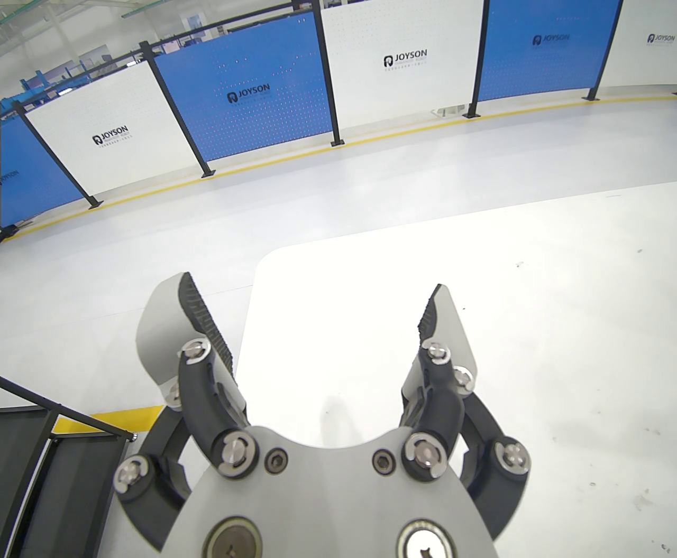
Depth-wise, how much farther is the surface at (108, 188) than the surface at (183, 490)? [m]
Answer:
2.37 m.
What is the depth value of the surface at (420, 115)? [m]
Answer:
2.44 m.
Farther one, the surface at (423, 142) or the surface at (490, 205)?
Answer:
The surface at (423, 142).
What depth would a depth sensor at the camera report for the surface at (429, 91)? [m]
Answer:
2.26 m.
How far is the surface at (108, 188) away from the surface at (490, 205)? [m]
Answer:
3.41 m.
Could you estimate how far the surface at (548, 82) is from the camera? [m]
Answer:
2.32 m.
